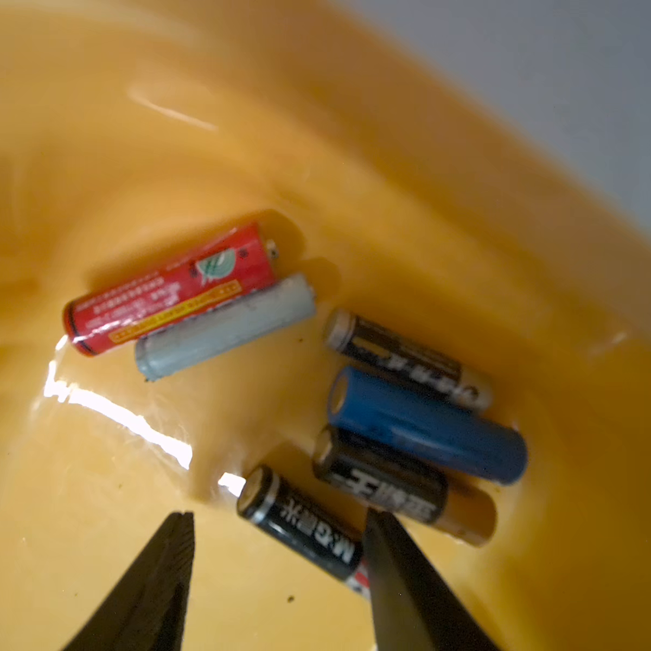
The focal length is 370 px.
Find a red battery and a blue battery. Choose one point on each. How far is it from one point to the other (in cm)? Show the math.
Red battery: pixel (226, 269), depth ≈ 7.8 cm
Blue battery: pixel (374, 408), depth ≈ 8.5 cm
Difference across the image ≈ 4.4 cm
Depth difference = 8.5 − 7.8 = 0.7 cm
Distance = √(difference across the image² + depth difference²) = √(4.4² + 0.7²) = 4.5 cm
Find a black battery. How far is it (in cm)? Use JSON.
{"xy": [273, 505], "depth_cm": 9.3}
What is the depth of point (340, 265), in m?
0.09
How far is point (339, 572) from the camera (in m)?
0.10
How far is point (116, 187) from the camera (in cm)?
8.0
